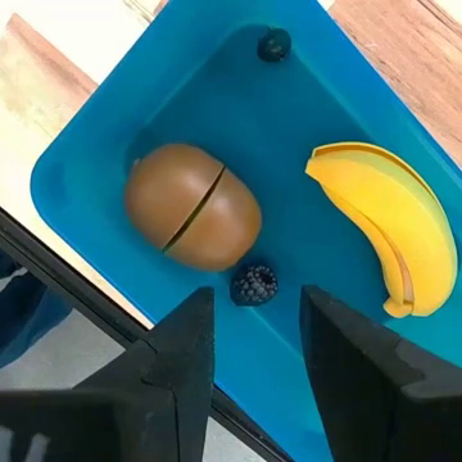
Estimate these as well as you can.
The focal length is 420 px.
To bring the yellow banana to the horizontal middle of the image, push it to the left.
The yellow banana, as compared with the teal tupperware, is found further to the right in the image.
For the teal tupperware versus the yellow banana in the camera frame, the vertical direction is up.
